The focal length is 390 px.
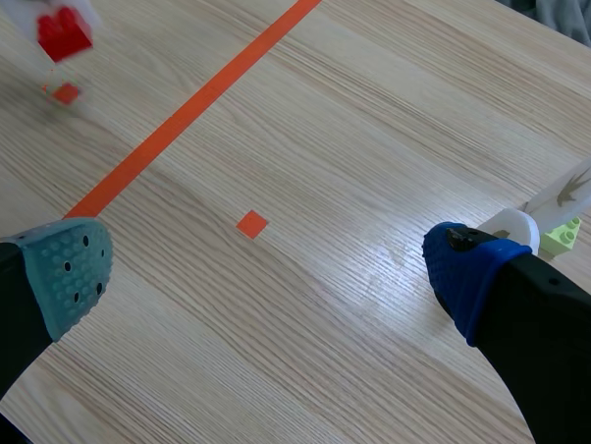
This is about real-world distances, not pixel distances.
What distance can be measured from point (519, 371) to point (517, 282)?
0.02m

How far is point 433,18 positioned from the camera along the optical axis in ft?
1.42

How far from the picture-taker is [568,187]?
0.948 ft

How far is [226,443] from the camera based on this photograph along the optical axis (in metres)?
0.26

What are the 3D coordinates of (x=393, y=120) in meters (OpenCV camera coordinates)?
(0.096, -0.099, 0.374)

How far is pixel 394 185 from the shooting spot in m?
0.35

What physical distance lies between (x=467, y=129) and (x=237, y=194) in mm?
235

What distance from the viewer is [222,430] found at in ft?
0.86

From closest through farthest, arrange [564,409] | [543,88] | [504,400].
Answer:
1. [564,409]
2. [504,400]
3. [543,88]

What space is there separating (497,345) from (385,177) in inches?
10.85

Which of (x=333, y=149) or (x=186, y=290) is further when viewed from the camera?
(x=333, y=149)

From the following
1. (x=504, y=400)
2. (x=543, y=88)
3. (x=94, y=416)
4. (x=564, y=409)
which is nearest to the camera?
(x=564, y=409)

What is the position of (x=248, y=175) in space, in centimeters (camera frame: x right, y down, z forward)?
(-4.1, -4.1, 34.1)

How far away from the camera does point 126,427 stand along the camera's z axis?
260 millimetres

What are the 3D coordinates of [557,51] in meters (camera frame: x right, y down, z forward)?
(0.296, -0.193, 0.424)

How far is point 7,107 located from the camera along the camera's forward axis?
1.153ft

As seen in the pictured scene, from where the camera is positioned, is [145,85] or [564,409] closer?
[564,409]

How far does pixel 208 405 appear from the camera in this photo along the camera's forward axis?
0.27 m

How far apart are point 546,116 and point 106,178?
431 millimetres

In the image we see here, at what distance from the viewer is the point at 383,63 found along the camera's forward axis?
1.318ft

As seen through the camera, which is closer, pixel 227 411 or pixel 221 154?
pixel 227 411

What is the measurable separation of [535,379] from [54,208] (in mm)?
349

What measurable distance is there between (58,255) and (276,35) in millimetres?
379
